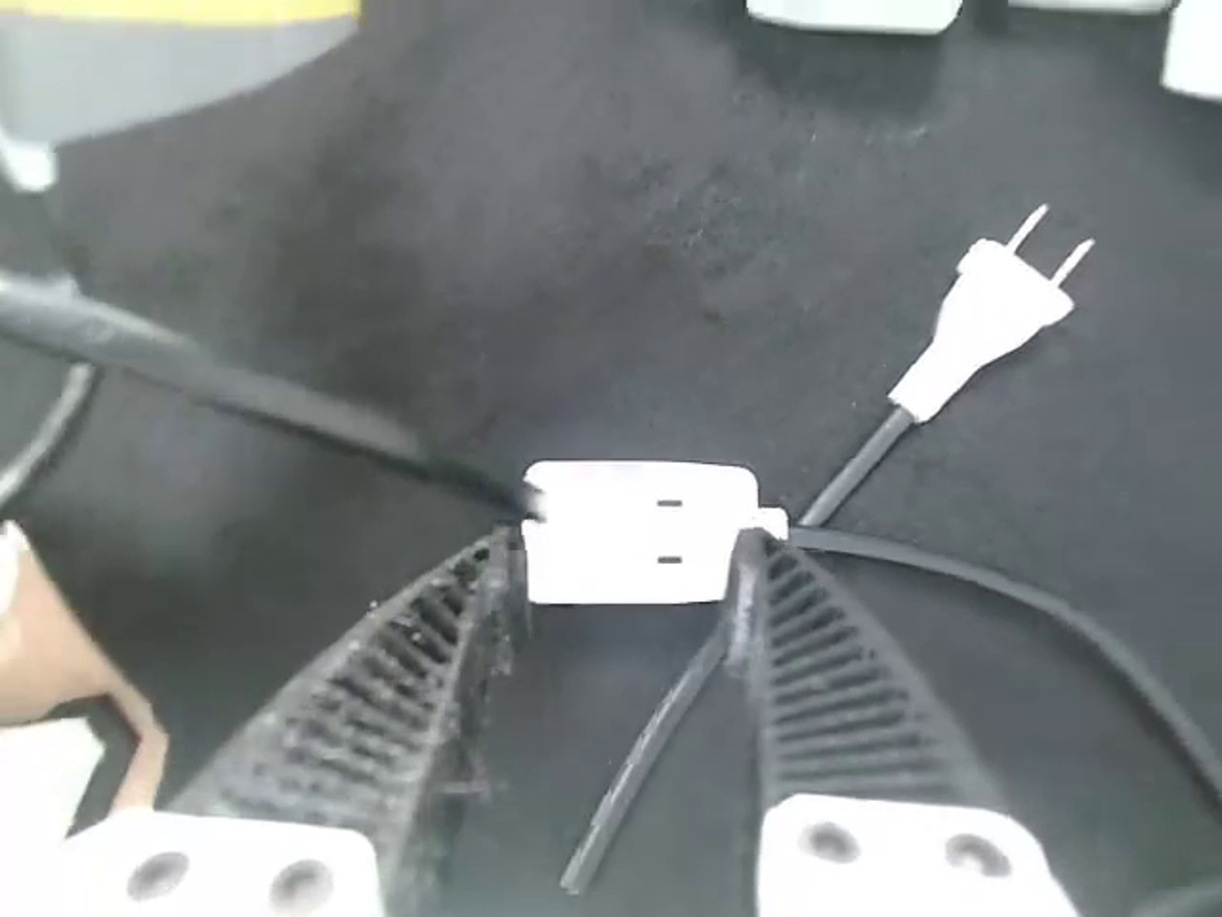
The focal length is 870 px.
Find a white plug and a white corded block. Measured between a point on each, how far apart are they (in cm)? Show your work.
White plug: at (999, 304), depth ≈ 19.4 cm
White corded block: at (634, 533), depth ≈ 16.4 cm
Gap in the image plane ≈ 9.5 cm
Depth gap = 19.4 − 16.4 = 3.0 cm
Total distance = √(gap in the image plane² + depth gap²) = √(9.5² + 3.0²) = 10.0 cm
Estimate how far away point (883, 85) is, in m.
0.21
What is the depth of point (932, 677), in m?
0.19
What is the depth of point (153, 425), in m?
0.20
